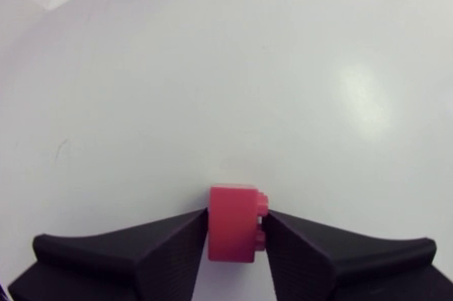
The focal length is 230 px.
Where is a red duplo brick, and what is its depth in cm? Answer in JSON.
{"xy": [231, 228], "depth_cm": 9.4}
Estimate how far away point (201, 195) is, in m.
0.122
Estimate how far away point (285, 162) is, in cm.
12.2
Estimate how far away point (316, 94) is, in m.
0.125
